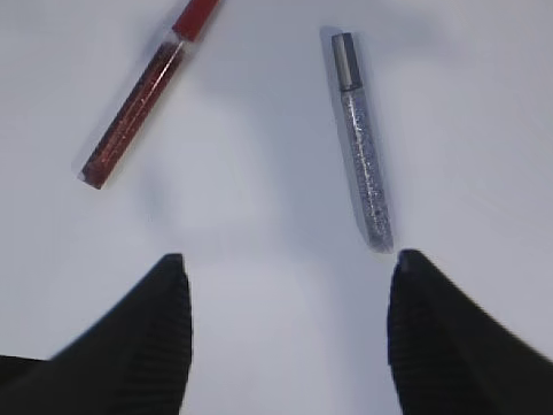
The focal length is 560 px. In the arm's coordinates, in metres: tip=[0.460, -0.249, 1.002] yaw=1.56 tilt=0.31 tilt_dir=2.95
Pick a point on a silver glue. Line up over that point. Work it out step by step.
Silver glue: at (363, 141)
Going straight down, the gripper lands at: (261, 147)
Error right in the picture ≈ 0.058 m
Error up in the picture ≈ 0.004 m
Picture right, in the arm's axes = (cos(yaw), sin(yaw)) = (cos(1.56), sin(1.56)) = (0.011, 1.000)
Picture up, in the arm's axes = (-sin(yaw), cos(yaw)) = (-1.000, 0.011)
Move = error right × picture right + error up × picture up = 0.058 × (0.011, 1.000) + 0.004 × (-1.000, 0.011) = (-0.003, 0.058) m
Target = tip + move = (0.460, -0.249) + (-0.003, 0.058) = (0.457, -0.191) m
Length of the move = √((-0.003)² + 0.058²) = 0.058 m
Lined up to begin with (within 0.02 m)? 0.058 ≥ 0.02, so no
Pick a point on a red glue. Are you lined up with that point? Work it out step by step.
Red glue: at (149, 102)
Going straight down, the gripper lands at: (261, 147)
Error right in the picture ≈ -0.062 m
Error up in the picture ≈ 0.027 m
Picture right, in the arm's axes = (cos(yaw), sin(yaw)) = (cos(1.56), sin(1.56)) = (0.011, 1.000)
Picture up, in the arm's axes = (-sin(yaw), cos(yaw)) = (-1.000, 0.011)
Move = error right × picture right + error up × picture up = -0.062 × (0.011, 1.000) + 0.027 × (-1.000, 0.011) = (-0.028, -0.062) m
Target = tip + move = (0.460, -0.249) + (-0.028, -0.062) = (0.432, -0.311) m
Length of the move = √((-0.028)² + (-0.062)²) = 0.068 m
Lined up (within 0.02 m)? 0.068 ≥ 0.02, so no
